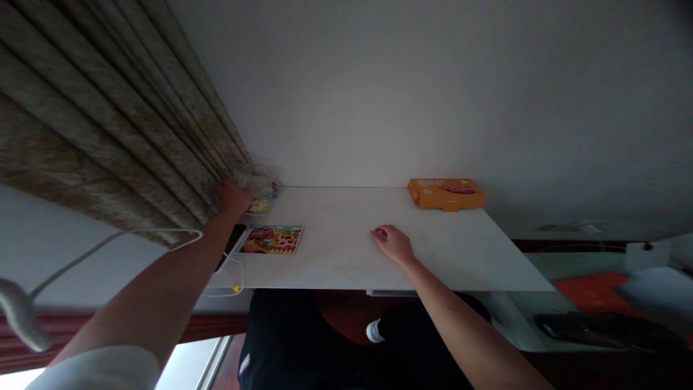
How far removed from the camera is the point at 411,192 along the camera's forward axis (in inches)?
25.63

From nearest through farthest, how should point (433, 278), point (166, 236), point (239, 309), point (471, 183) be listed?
1. point (433, 278)
2. point (166, 236)
3. point (239, 309)
4. point (471, 183)

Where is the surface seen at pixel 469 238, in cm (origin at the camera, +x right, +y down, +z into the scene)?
(37.3, 16.6, 49.8)

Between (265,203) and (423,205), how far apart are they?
537mm

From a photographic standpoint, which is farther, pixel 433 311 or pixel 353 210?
pixel 353 210

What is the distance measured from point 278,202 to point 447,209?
614mm

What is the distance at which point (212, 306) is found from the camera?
1.509 ft

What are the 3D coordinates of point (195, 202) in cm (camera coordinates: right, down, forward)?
(-38.0, 2.3, 43.1)

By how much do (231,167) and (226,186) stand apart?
146mm

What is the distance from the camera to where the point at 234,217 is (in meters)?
0.407

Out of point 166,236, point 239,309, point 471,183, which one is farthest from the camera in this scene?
point 471,183

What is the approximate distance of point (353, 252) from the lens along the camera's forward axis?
46.9 centimetres

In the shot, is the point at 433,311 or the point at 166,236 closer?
the point at 433,311

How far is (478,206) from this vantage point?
1.932ft

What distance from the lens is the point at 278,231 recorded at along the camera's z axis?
0.522 m

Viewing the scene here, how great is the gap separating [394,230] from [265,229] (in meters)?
0.393

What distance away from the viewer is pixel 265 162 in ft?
1.991

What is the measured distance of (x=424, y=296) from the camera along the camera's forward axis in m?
0.334

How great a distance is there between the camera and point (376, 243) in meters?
0.459

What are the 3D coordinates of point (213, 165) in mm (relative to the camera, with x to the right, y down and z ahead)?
(-389, -122, 504)

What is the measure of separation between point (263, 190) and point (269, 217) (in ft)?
0.404

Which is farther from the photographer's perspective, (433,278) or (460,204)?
(460,204)

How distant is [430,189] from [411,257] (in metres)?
0.332
